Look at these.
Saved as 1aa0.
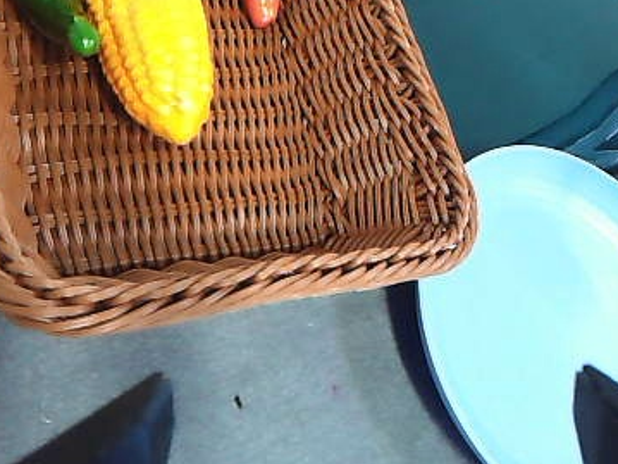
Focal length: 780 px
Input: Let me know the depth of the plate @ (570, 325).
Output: 410 millimeters
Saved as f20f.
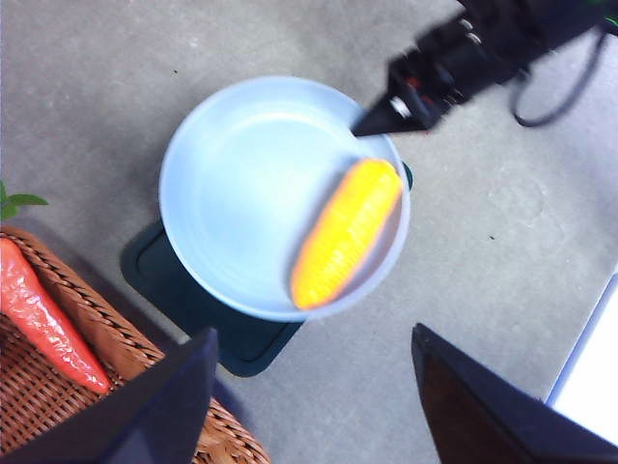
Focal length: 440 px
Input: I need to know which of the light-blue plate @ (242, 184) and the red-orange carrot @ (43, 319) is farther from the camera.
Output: the light-blue plate
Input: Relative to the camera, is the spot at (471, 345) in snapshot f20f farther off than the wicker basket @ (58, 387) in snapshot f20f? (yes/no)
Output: yes
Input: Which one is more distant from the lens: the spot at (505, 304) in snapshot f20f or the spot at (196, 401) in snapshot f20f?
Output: the spot at (505, 304) in snapshot f20f
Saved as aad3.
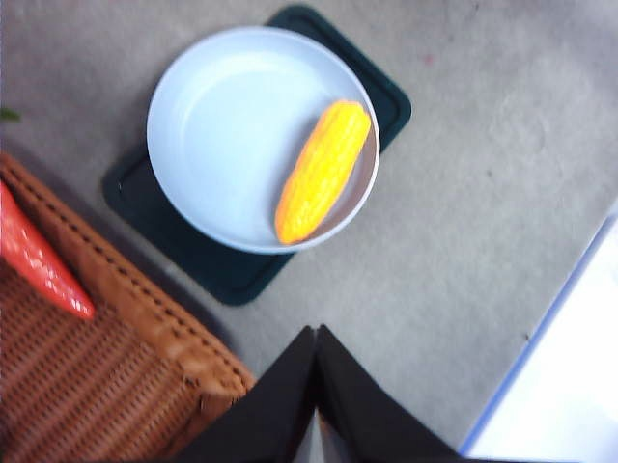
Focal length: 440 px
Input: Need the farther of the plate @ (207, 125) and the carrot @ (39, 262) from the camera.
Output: the plate
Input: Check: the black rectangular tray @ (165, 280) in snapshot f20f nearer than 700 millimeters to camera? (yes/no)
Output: yes
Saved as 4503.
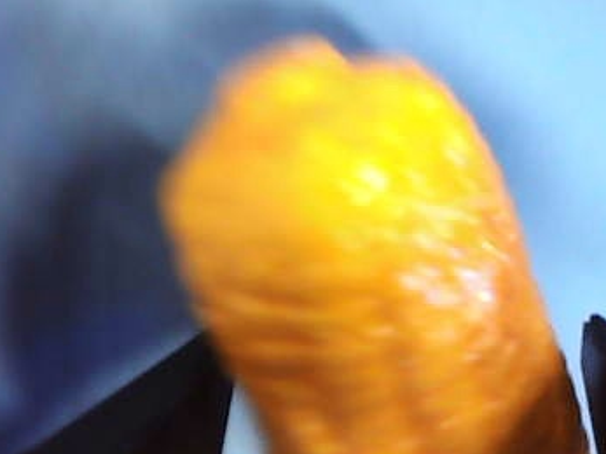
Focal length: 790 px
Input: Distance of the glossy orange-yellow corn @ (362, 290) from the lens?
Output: 101 millimeters
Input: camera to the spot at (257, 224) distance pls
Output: 104 millimeters
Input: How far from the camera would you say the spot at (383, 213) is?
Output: 101 millimeters
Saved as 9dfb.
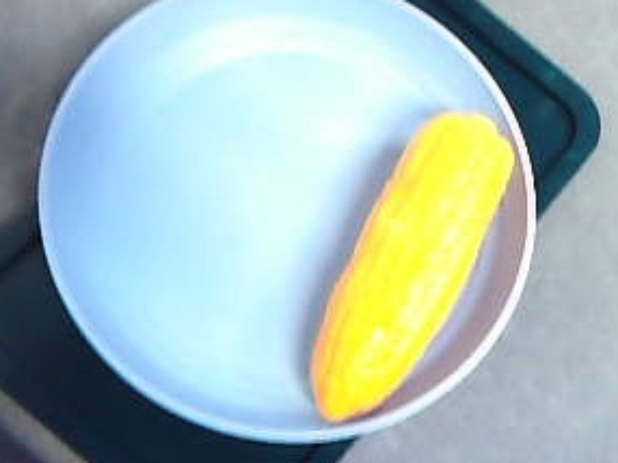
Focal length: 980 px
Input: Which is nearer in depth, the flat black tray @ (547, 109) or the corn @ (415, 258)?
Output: the corn
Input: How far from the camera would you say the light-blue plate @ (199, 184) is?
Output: 435 millimeters
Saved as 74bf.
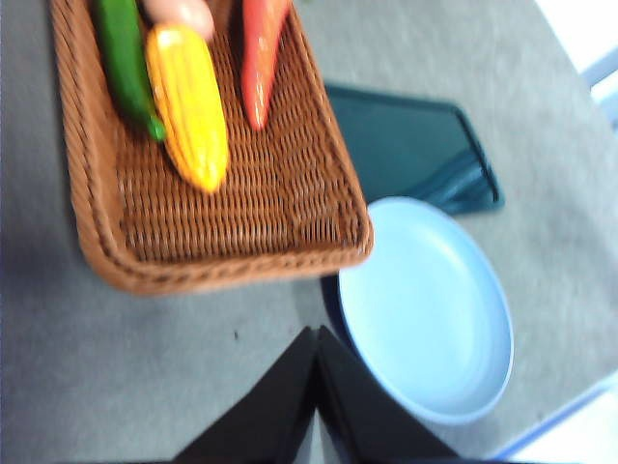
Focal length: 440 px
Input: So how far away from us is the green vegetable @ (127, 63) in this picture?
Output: 312 millimeters
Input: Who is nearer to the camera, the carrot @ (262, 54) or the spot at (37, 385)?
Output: the spot at (37, 385)
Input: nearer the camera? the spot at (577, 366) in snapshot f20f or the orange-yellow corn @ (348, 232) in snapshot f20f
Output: the orange-yellow corn @ (348, 232) in snapshot f20f
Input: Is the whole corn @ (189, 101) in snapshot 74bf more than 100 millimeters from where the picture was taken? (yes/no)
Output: yes
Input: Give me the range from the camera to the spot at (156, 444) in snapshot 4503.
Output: 98 millimeters
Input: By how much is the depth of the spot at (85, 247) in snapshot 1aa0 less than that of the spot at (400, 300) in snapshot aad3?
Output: 107 millimeters
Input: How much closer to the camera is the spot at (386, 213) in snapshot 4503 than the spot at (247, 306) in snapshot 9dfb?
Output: 318 millimeters
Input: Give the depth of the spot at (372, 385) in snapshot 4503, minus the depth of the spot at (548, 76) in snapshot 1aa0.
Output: -382 millimeters
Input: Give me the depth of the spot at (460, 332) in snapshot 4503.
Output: 104 millimeters
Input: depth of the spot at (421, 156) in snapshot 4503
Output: 105 millimeters
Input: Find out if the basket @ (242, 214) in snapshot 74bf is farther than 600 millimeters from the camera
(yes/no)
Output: no
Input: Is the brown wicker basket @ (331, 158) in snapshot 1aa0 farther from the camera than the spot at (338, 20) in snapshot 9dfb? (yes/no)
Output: no
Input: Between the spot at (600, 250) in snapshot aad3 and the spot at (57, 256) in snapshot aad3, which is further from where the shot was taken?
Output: the spot at (600, 250) in snapshot aad3
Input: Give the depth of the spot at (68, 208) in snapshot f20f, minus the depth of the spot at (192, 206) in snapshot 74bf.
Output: 85 millimeters
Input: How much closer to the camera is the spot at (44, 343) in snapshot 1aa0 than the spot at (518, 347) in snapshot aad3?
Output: 130 millimeters
